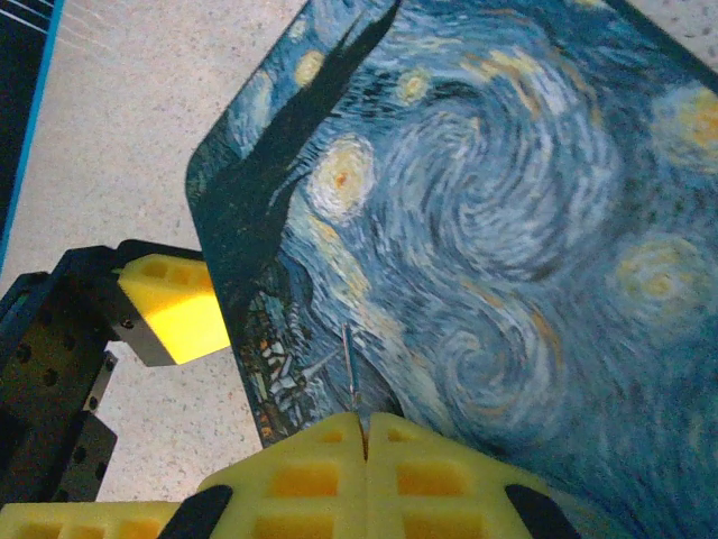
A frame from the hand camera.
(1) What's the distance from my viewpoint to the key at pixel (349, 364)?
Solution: Approximately 4.2 in.
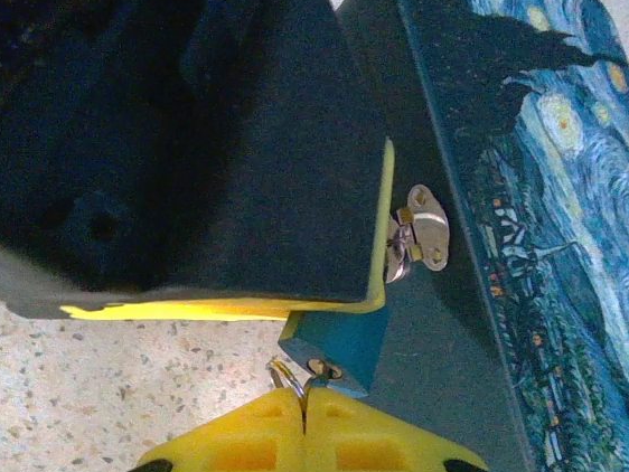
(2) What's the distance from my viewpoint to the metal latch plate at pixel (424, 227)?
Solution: Approximately 4.6 in.
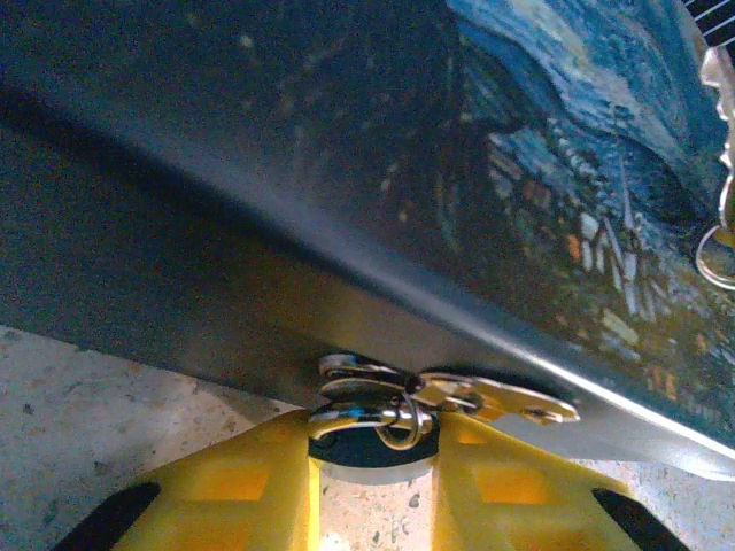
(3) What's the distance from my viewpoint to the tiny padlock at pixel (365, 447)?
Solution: Approximately 3.2 in.
